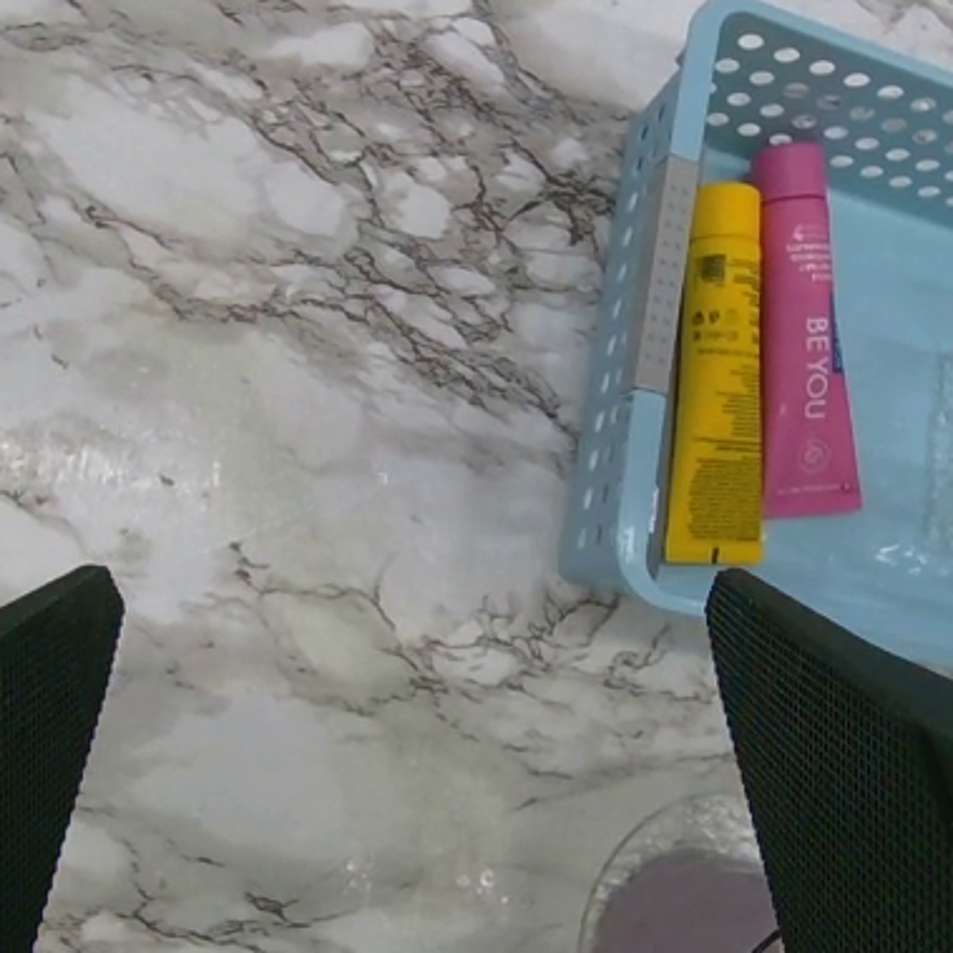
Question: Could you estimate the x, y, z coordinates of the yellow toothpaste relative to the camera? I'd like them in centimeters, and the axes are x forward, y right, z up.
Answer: (38.4, 10.0, -1.7)

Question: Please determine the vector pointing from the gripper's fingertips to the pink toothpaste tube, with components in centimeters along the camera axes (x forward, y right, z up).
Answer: (25.0, 15.0, 3.1)

